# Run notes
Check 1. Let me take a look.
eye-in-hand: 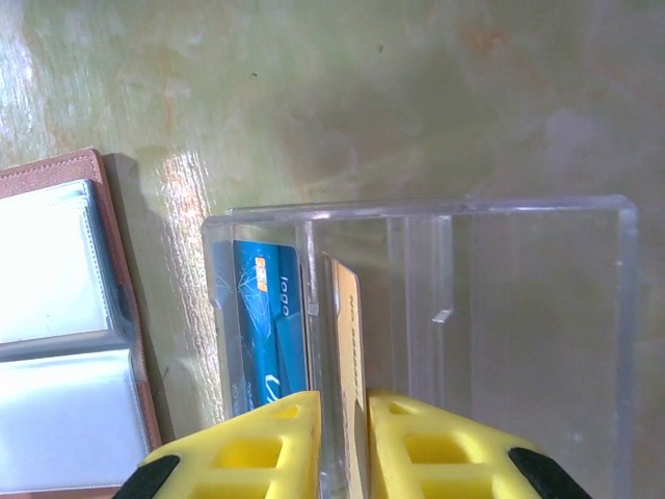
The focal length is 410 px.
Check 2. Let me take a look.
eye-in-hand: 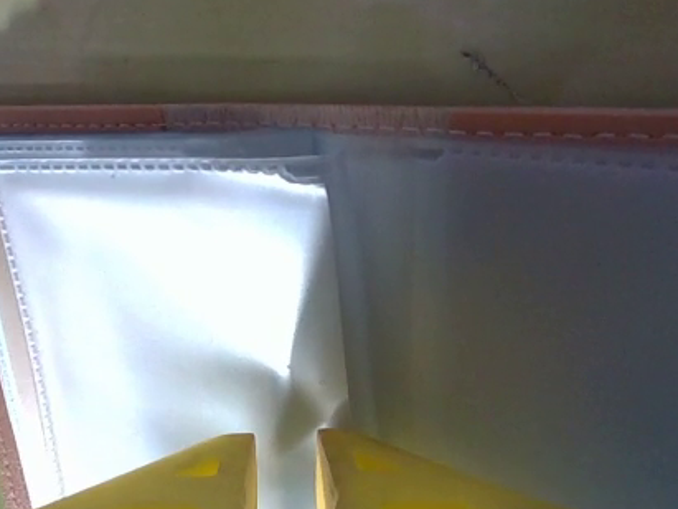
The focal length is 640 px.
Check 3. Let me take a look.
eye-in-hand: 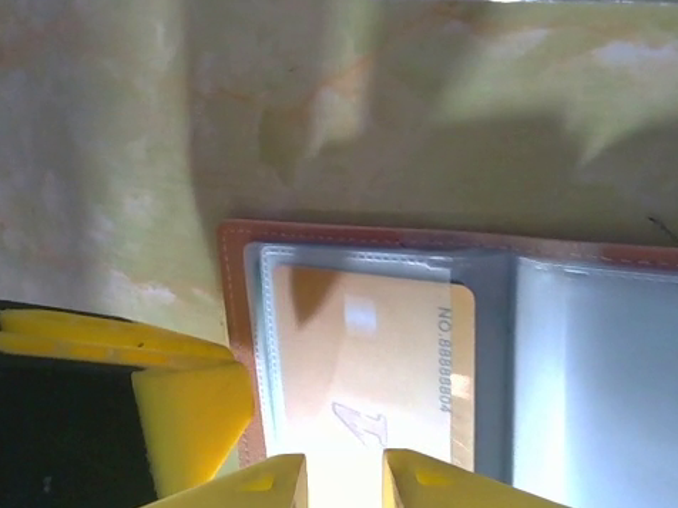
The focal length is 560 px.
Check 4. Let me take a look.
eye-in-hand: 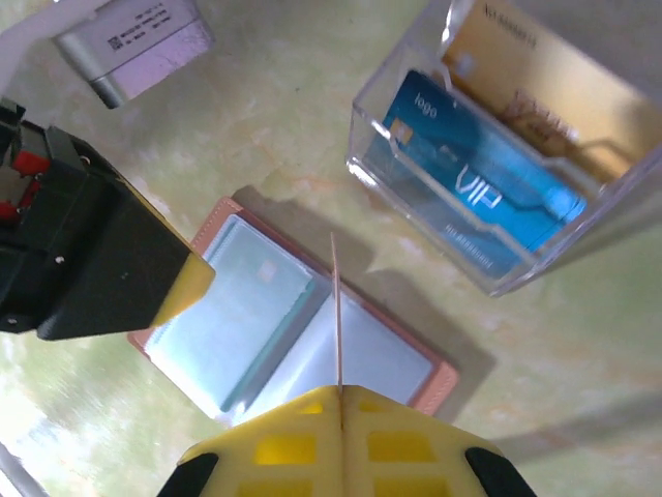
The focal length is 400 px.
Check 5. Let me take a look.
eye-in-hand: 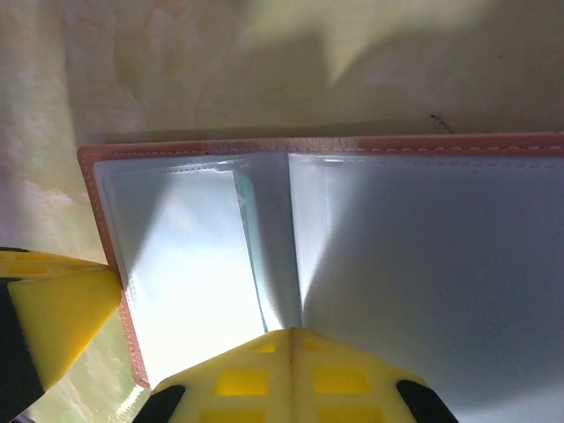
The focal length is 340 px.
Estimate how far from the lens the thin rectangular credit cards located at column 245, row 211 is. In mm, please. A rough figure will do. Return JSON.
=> {"result_mm": 91}
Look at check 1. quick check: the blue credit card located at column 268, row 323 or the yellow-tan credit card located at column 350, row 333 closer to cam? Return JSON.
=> {"result": "yellow-tan credit card"}
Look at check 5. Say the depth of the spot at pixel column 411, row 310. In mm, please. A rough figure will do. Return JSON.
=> {"result_mm": 80}
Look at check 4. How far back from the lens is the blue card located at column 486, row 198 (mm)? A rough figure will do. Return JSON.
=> {"result_mm": 171}
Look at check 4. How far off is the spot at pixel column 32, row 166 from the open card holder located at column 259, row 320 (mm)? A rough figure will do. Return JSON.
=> {"result_mm": 130}
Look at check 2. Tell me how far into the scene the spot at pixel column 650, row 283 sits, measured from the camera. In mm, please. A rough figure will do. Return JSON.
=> {"result_mm": 75}
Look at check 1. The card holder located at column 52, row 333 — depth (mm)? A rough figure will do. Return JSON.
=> {"result_mm": 172}
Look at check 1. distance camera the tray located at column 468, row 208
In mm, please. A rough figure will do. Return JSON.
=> {"result_mm": 140}
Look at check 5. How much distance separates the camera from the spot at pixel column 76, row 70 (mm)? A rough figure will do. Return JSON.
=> {"result_mm": 116}
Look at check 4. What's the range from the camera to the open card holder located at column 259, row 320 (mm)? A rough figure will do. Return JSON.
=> {"result_mm": 211}
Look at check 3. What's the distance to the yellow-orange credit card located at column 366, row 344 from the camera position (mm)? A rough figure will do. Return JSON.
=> {"result_mm": 132}
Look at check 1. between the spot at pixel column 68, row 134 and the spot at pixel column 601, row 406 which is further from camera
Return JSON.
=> {"result": "spot at pixel column 68, row 134"}
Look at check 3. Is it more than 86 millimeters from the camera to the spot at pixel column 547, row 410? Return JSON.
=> {"result": true}
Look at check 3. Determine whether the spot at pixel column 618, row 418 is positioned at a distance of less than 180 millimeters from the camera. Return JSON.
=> {"result": true}
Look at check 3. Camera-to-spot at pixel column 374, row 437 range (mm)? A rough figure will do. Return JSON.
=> {"result_mm": 138}
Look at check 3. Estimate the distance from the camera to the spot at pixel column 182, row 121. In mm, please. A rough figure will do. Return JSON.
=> {"result_mm": 162}
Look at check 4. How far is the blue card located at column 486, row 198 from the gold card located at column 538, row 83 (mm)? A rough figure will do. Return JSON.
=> {"result_mm": 48}
